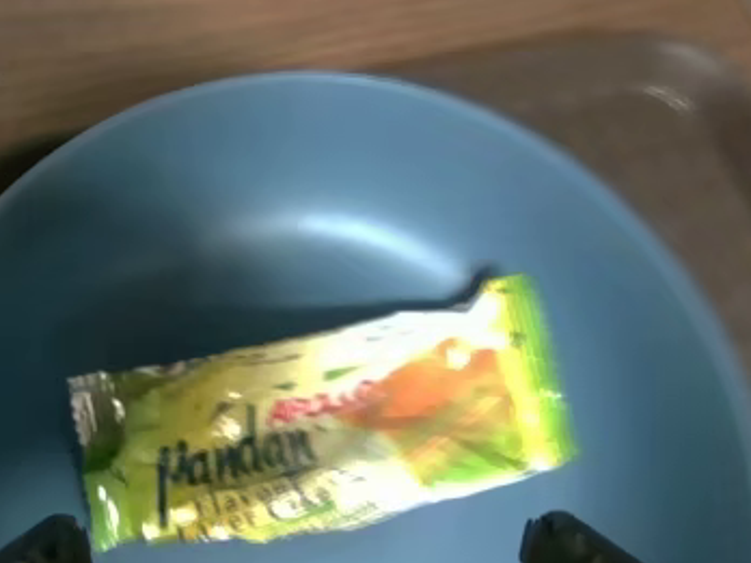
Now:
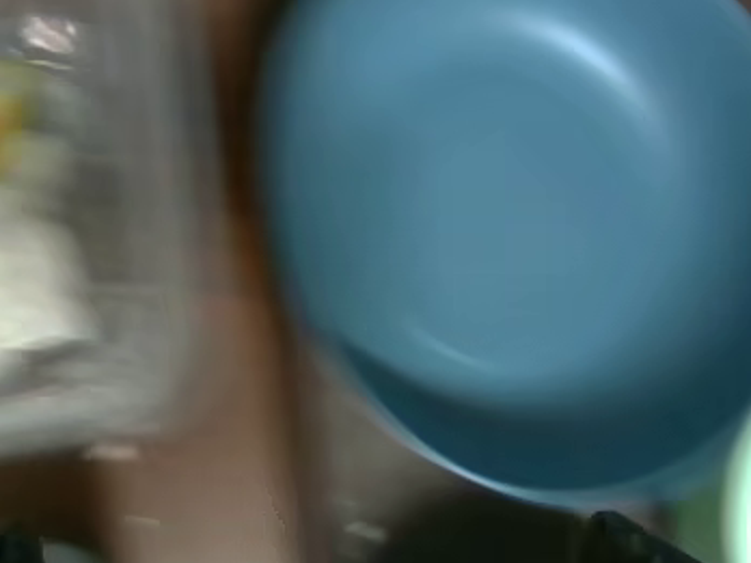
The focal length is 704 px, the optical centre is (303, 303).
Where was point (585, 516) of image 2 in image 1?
on the gripper
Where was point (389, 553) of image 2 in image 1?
out of view
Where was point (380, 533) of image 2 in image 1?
out of view
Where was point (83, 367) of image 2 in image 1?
out of view
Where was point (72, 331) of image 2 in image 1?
out of view
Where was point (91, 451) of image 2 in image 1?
out of view
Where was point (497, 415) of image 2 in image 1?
out of view
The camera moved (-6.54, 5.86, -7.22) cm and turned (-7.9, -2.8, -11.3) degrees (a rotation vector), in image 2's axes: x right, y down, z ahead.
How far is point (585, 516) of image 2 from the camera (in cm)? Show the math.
In image 1: it moves with the camera, so can't triangulate
Estimated depth: about 26.8 cm
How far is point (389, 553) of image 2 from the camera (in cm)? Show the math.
In image 1: out of view, so can't triangulate
Estimated depth: about 25.1 cm
